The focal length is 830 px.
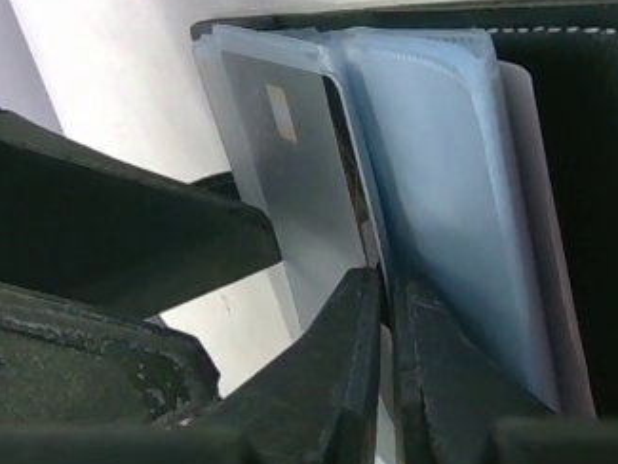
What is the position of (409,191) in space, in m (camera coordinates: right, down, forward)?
(0.016, -0.006, 0.127)

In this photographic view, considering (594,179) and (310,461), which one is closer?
(310,461)

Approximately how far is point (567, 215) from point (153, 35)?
0.657ft

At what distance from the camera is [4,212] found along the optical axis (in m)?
0.207

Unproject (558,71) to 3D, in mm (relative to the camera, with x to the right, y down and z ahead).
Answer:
(28, -18, 89)

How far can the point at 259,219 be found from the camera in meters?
0.201

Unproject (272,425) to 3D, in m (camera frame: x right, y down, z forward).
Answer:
(-0.003, 0.018, 0.081)

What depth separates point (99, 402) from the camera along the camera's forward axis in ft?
0.482

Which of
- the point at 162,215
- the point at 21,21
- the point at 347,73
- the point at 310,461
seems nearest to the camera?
the point at 310,461

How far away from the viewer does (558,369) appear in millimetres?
108

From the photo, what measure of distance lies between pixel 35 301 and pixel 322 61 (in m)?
0.063

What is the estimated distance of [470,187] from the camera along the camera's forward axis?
0.108 metres

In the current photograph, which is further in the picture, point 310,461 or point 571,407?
point 571,407

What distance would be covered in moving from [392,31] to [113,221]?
10.4 cm

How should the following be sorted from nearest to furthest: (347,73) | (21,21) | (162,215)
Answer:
(347,73) < (162,215) < (21,21)

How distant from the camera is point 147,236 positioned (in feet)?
0.668

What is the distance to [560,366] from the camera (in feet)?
0.352

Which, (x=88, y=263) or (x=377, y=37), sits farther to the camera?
(x=88, y=263)

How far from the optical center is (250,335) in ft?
1.075

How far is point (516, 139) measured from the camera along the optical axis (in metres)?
0.099

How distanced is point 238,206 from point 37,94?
0.533 metres

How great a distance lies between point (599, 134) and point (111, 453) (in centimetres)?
6.7
